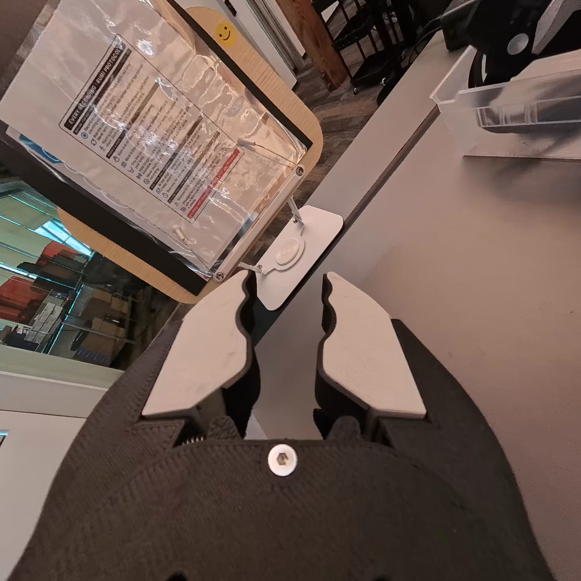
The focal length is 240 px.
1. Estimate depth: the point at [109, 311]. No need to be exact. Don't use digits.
three thousand four hundred ninety-five millimetres
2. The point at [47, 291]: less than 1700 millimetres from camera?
no
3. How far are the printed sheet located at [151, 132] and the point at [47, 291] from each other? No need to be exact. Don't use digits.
three thousand nine hundred ninety-three millimetres
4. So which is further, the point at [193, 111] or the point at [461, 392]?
the point at [193, 111]
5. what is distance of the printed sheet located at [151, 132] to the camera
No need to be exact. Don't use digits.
three hundred twelve millimetres
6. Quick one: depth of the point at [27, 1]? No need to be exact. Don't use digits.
two hundred sixty-three millimetres
